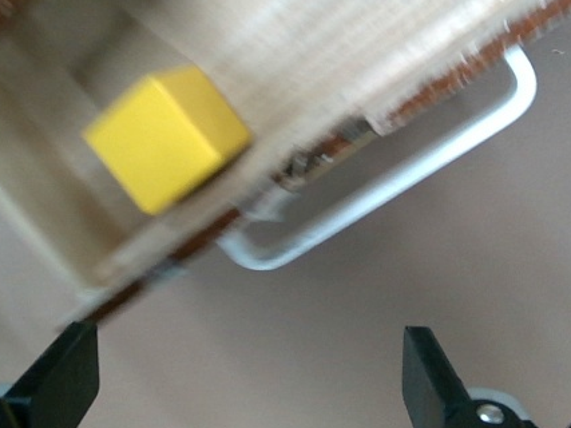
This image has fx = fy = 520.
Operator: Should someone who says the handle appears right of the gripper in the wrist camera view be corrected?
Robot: no
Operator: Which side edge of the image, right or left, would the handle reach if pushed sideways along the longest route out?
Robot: left
